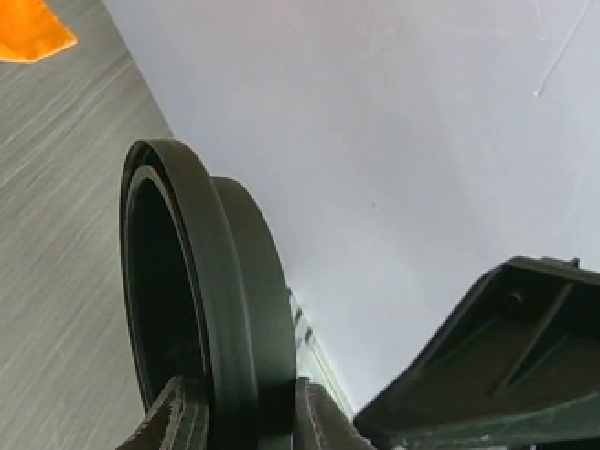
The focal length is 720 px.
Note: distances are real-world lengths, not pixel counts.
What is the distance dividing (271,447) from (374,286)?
2.098 ft

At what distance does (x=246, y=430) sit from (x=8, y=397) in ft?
1.16

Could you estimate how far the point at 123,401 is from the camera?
52.4cm

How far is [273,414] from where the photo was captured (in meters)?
0.13

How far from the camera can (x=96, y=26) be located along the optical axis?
599 mm

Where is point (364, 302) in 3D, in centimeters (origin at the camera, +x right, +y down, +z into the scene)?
(7.0, 8.6, 78.5)

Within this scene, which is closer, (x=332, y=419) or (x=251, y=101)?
(x=332, y=419)

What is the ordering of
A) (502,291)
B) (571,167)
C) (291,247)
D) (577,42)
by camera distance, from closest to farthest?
(502,291) → (577,42) → (571,167) → (291,247)

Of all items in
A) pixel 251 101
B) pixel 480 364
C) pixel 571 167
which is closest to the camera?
pixel 480 364

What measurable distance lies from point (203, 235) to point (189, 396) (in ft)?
0.10

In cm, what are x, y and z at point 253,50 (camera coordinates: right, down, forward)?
(-4.2, -15.3, 65.2)

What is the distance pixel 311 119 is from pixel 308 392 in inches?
22.21

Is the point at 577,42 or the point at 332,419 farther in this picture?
the point at 577,42

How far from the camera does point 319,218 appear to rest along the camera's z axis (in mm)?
735

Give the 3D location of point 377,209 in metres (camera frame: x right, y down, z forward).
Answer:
(0.075, -0.014, 0.713)

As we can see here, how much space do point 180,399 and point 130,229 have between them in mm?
70

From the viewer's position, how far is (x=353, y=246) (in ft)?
2.44

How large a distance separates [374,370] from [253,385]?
2.374 feet

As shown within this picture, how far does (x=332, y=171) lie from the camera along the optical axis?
2.301 ft

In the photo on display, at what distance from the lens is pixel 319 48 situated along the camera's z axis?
63.8 cm

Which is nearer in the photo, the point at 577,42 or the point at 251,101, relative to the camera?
the point at 577,42

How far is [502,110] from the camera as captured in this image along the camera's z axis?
2.053 feet

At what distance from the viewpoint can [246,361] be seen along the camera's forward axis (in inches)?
5.09
